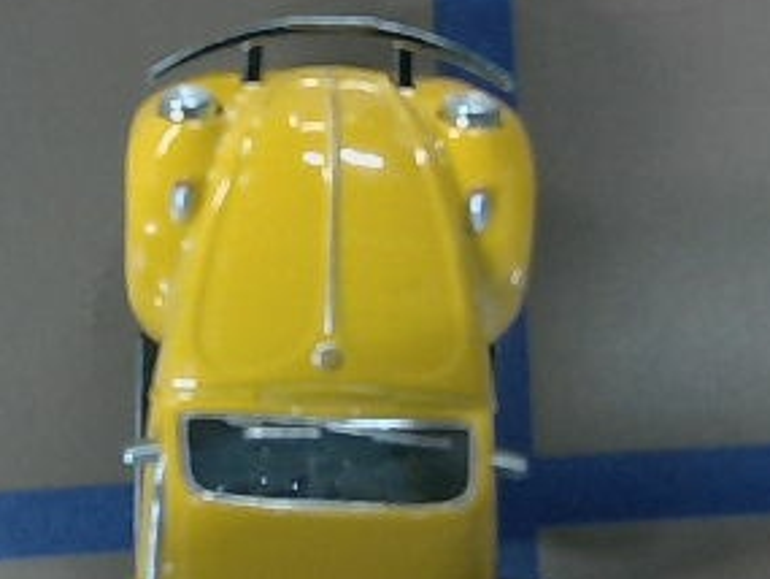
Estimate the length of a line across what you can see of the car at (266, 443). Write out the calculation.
Physical size ≈ 4.0 cm
Edge pixels: (136, 442), (496, 445)
Size in pixels = sqrt((496 - 136)^2 + (445 - 442)^2) = 360 px
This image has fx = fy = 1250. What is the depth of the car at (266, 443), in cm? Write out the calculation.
Distance = focal length * physical size / size in pixels = 1250 * 4.0 / 360 = 13.9 cm
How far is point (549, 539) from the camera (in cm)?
17.8
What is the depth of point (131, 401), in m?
0.178
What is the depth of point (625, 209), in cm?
17.3
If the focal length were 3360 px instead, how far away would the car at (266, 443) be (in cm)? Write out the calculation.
Distance = focal length * physical size / size in pixels = 3360 * 4.0 / 360 = 37.3 cm
